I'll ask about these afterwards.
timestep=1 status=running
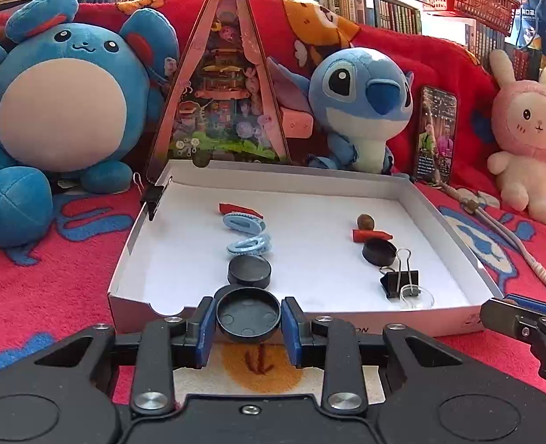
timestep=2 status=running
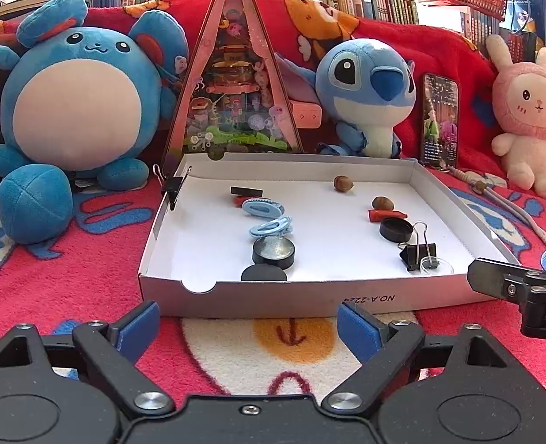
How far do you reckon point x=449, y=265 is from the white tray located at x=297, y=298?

16.5 cm

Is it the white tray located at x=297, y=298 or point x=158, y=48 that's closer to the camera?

the white tray located at x=297, y=298

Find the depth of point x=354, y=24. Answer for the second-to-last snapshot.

43.8 cm

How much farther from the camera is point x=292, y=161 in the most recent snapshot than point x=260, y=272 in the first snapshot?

14.3 cm

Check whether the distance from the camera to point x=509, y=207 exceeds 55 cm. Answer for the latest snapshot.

no

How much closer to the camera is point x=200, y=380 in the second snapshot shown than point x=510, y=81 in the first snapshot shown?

29.4 cm

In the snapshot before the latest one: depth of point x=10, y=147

26.0 cm

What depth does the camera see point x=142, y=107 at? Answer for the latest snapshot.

33.1 cm

